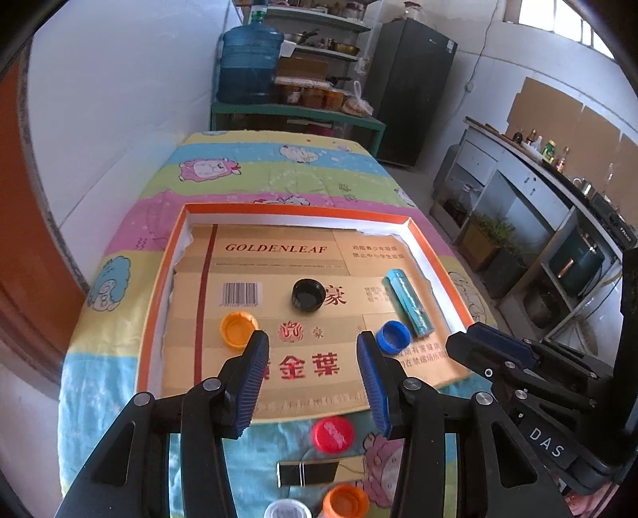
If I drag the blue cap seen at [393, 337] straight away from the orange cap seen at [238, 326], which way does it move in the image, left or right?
right
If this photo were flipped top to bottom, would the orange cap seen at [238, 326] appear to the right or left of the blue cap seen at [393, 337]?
left
